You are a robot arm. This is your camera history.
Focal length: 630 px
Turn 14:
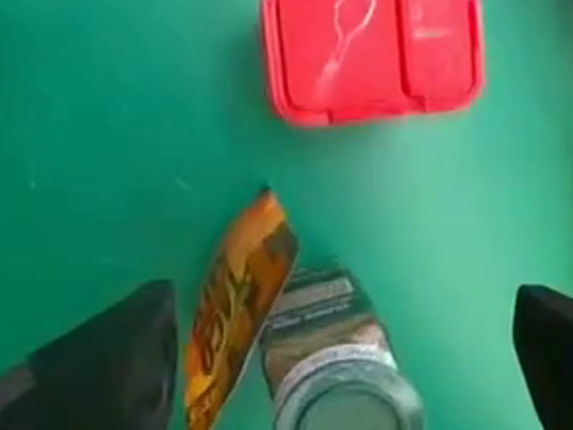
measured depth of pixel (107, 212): 276 mm.
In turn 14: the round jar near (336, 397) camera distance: 178 mm.
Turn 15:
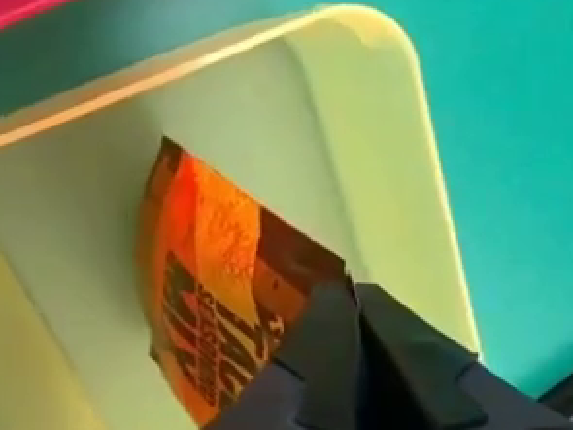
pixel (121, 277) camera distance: 216 mm.
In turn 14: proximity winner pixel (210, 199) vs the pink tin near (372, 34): The pink tin near (372, 34).
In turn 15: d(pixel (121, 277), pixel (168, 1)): 92 mm.
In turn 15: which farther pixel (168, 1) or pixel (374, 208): Pixel (374, 208).
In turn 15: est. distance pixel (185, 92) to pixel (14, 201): 63 mm.
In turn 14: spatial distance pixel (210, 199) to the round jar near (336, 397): 125 mm.
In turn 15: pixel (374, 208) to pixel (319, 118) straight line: 39 mm.
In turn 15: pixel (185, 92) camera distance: 203 mm.
